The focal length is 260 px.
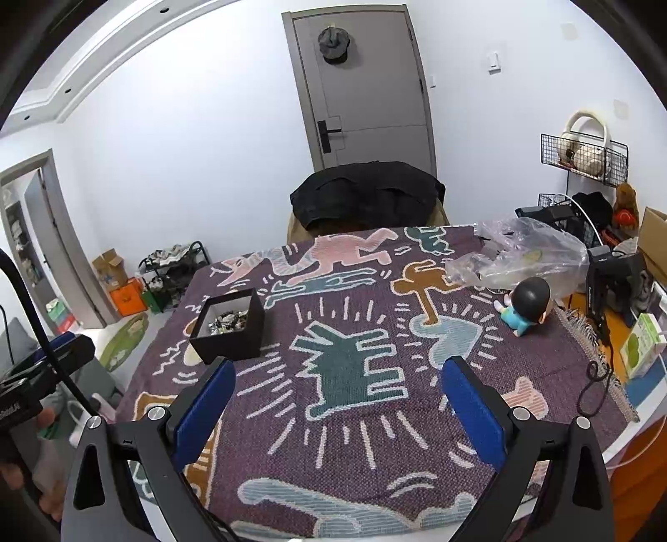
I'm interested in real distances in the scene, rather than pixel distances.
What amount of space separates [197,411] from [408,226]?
28.92 inches

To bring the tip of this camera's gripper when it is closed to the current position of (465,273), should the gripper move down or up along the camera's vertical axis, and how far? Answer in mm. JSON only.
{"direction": "up", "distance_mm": 59}

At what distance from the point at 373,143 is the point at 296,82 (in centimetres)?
69.3

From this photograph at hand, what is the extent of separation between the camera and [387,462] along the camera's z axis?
216 mm

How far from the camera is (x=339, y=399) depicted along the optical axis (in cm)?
29.6

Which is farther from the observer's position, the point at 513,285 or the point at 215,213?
the point at 215,213

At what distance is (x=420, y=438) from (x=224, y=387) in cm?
22.7

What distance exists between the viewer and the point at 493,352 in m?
0.299

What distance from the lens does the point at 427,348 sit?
33.7 cm

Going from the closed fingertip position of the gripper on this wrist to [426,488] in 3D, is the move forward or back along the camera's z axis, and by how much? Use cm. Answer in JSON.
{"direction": "forward", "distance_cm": 5.3}

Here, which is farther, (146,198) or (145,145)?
(146,198)

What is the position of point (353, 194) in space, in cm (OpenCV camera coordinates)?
(4.9, -28.9, 77.2)

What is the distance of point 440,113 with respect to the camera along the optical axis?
1.293 metres

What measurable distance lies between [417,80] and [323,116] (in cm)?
72.9

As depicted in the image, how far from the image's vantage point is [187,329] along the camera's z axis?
0.466 m

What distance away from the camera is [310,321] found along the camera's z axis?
431mm

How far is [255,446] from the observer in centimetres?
25.2

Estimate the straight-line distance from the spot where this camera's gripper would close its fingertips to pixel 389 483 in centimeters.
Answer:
17.9

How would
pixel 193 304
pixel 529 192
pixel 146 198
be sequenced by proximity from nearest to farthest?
pixel 193 304, pixel 529 192, pixel 146 198

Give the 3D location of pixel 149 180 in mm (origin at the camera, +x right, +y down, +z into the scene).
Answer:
(-1517, -856, 1527)

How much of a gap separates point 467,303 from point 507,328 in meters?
0.084

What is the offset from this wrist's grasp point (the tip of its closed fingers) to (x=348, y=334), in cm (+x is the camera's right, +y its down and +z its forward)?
(1.5, 3.6, 26.1)

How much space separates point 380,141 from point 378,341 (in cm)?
162.5

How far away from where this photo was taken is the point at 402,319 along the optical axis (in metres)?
0.394

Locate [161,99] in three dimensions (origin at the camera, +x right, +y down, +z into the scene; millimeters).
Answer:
(-1319, -1405, 1188)

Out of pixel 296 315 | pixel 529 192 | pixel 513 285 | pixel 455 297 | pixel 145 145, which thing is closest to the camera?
pixel 513 285

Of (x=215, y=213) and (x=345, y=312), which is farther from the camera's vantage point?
(x=215, y=213)
